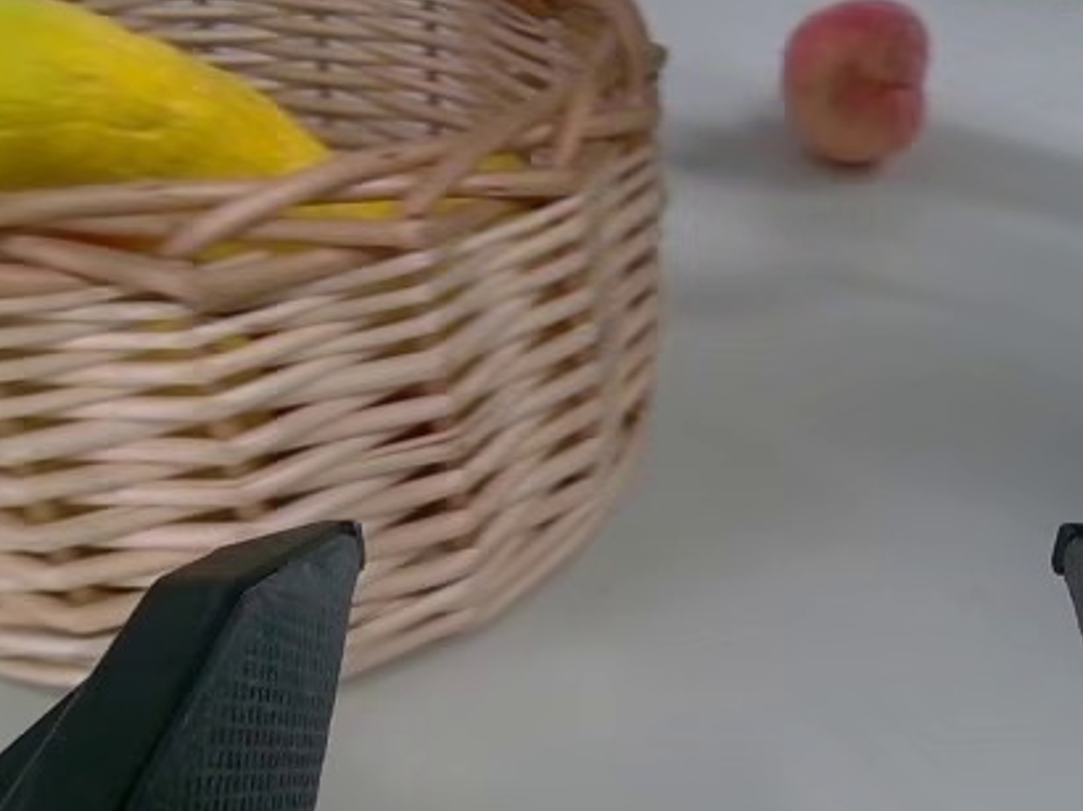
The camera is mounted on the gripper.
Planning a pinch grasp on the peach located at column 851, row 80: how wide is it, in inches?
about 2.1 inches

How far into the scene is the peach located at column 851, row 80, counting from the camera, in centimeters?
about 38.4 centimeters

